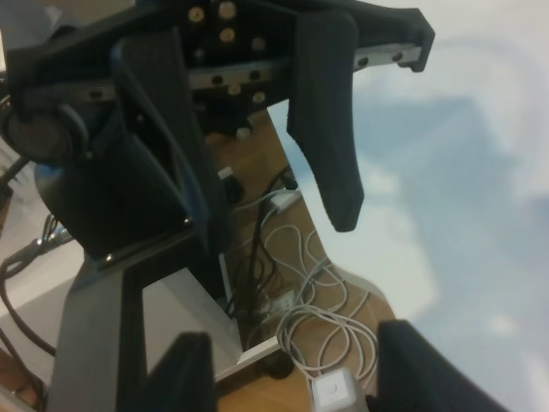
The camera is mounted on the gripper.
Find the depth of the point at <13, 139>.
44.7 cm.
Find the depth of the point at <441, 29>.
61.0 cm.
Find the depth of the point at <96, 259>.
53.1 cm.
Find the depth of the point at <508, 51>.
52.7 cm.
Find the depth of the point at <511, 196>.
40.3 cm.
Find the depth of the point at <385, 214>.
44.5 cm.
